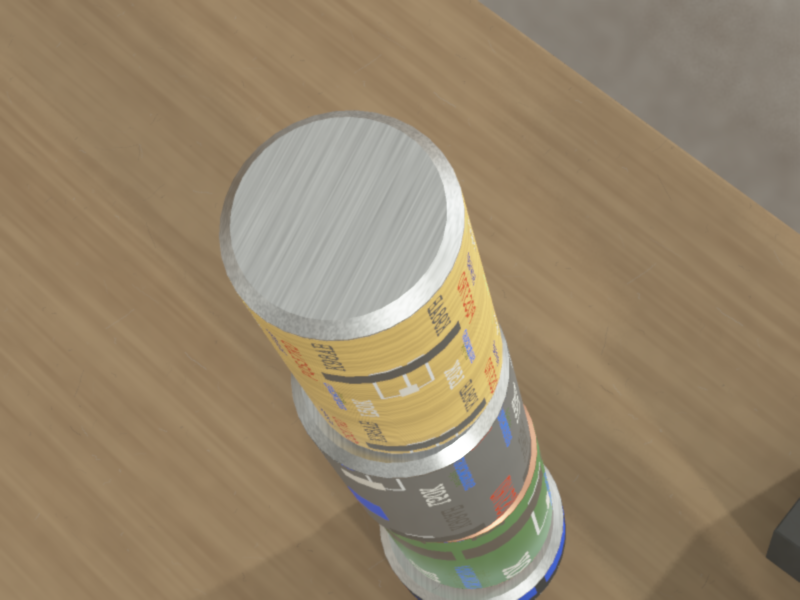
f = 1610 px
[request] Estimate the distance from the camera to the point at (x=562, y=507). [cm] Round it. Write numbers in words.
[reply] Seventy-four centimetres
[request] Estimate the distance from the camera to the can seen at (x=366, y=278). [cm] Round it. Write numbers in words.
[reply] Forty-two centimetres
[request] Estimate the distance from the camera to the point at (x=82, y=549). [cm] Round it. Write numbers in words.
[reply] Eighty centimetres
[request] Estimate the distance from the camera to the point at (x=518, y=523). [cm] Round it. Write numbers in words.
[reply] Sixty-five centimetres
